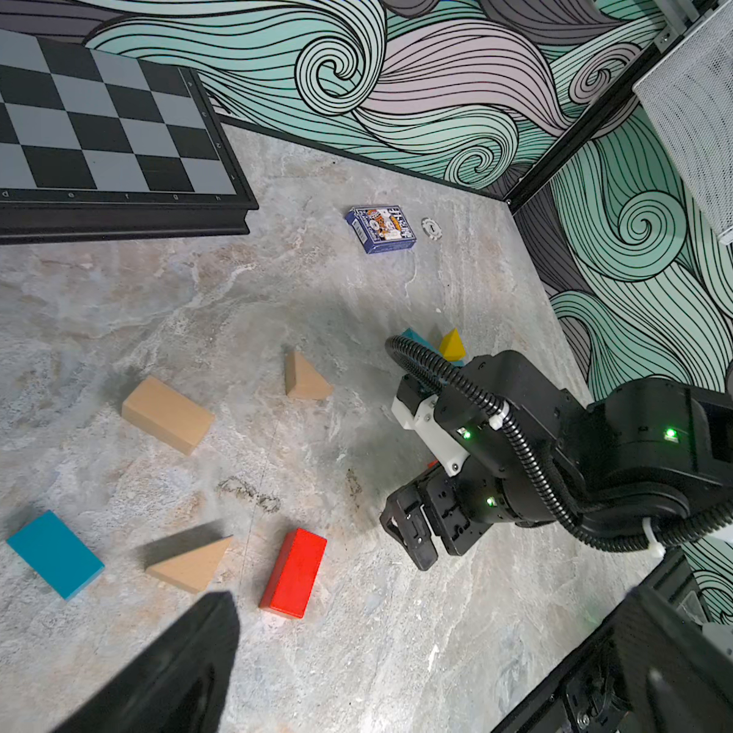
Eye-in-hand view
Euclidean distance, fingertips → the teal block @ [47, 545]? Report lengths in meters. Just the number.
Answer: 0.294
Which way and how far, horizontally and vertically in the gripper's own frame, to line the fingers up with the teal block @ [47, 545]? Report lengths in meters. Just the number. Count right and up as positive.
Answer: (-0.239, -0.120)
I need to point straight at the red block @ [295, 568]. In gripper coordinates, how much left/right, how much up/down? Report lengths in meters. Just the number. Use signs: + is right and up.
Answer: (-0.104, -0.194)
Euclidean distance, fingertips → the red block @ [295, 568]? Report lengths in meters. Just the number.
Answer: 0.277
